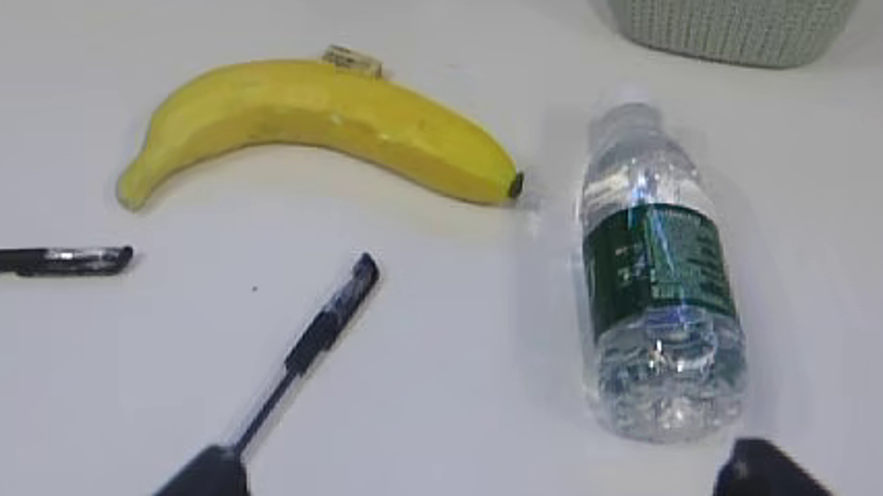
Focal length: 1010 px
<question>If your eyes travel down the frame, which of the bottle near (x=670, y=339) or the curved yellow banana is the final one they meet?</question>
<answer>the bottle</answer>
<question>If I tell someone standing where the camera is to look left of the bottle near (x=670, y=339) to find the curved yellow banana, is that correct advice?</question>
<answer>yes</answer>
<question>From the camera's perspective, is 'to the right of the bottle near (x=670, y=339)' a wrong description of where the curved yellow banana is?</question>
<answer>yes</answer>
